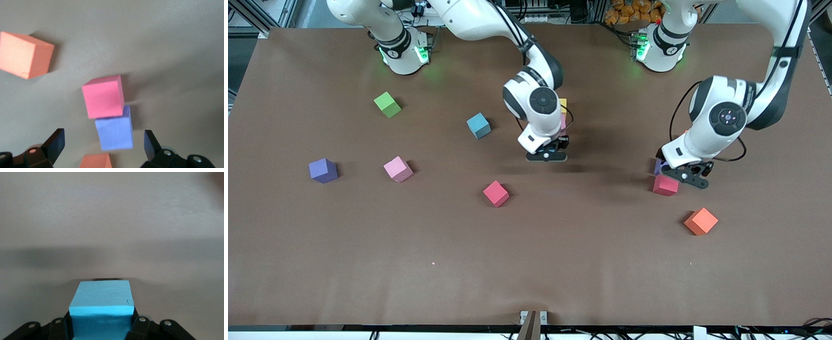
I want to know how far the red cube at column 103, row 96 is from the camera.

Roughly 22.5cm.

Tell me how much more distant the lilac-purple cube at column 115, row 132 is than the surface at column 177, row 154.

Roughly 13.6cm.

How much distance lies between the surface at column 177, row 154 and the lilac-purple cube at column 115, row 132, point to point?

Roughly 14.7cm.

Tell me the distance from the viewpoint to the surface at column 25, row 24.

Roughly 26.7cm.

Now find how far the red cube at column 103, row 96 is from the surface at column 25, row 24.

Roughly 21.4cm.

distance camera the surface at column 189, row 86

Roughly 26.3cm.

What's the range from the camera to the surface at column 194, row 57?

Roughly 24.9cm.

